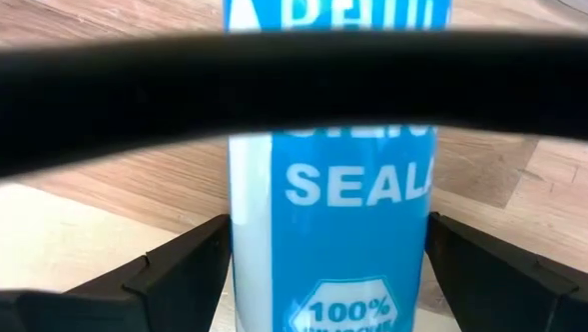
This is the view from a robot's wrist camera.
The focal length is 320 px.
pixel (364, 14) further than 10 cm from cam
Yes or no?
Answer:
no
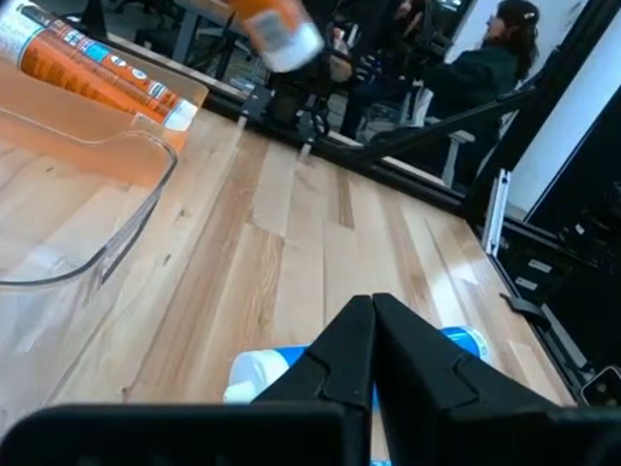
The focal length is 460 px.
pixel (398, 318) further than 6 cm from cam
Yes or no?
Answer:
yes
